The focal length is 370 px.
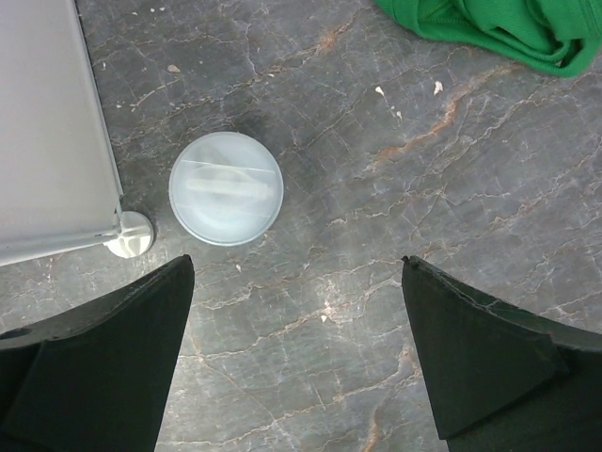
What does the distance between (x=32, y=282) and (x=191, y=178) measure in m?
0.175

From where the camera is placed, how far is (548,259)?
0.995 ft

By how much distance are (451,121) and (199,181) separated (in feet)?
0.675

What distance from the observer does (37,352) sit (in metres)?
0.065

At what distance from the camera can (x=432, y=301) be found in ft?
0.376

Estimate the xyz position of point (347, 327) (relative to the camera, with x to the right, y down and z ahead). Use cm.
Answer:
(3.8, 8.1, 29.8)

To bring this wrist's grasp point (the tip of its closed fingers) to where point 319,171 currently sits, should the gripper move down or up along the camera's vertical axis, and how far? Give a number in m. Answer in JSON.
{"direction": "up", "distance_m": 0.060}

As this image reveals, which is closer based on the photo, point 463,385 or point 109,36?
point 463,385

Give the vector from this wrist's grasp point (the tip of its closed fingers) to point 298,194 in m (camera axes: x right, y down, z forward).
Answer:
(0.000, -0.043, 0.141)

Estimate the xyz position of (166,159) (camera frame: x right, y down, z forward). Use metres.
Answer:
(-0.105, -0.052, 0.284)

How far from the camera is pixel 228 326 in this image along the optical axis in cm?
29.3

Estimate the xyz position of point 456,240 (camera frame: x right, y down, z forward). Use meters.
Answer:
(0.127, 0.011, 0.299)

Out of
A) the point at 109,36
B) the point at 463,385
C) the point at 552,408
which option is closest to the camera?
the point at 552,408

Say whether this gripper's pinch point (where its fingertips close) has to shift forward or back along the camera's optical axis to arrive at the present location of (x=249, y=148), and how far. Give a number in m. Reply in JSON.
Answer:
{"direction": "forward", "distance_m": 0.068}

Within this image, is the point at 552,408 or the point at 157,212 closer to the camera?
the point at 552,408

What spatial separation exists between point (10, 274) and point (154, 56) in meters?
0.202

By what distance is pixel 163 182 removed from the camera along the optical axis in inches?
11.21

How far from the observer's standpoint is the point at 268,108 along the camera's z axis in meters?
0.286

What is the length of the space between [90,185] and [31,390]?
0.203 meters

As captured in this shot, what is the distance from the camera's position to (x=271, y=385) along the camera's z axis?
0.297 metres

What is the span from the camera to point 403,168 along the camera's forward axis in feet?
0.964

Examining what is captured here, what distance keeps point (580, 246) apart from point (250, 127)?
290mm

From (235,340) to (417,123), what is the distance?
0.226 m

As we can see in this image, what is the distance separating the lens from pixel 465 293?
0.101 metres

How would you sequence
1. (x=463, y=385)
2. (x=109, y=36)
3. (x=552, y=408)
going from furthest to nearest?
(x=109, y=36), (x=463, y=385), (x=552, y=408)

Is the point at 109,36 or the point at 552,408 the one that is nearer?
the point at 552,408

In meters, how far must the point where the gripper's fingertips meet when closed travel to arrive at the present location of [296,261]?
0.144
